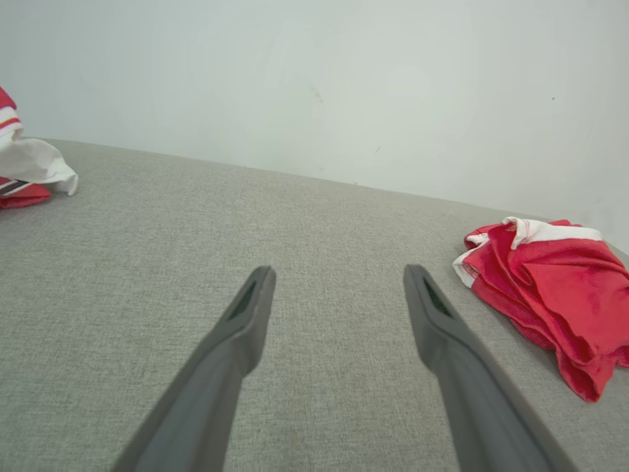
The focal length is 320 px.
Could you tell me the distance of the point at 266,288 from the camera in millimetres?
91

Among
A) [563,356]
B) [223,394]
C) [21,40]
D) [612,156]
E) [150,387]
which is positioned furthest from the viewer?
[612,156]

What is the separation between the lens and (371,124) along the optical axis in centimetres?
68.4

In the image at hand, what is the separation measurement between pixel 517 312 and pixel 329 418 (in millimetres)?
174

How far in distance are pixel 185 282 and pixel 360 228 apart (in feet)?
0.578

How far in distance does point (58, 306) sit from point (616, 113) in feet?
3.661

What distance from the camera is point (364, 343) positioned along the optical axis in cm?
21.1

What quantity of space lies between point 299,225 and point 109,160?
229mm

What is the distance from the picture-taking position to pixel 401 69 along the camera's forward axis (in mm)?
628

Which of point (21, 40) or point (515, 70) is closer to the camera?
point (21, 40)

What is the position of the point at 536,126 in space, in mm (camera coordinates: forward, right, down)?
(736, 531, -262)

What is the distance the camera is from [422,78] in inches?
25.27

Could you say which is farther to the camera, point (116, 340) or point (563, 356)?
point (563, 356)

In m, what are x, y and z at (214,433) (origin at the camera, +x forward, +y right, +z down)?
(0.064, -0.019, 0.038)

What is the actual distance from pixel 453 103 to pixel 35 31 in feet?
2.584

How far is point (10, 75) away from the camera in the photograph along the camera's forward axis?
0.552 m

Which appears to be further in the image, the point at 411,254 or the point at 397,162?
the point at 397,162

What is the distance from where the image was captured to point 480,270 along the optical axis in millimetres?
272

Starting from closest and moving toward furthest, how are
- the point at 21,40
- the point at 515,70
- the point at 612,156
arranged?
the point at 21,40 → the point at 515,70 → the point at 612,156

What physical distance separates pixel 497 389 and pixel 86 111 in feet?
2.491

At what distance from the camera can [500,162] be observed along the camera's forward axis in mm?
781

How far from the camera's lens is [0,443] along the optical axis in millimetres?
134

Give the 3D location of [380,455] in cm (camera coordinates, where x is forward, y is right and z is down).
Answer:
(16.3, 3.3, 11.1)
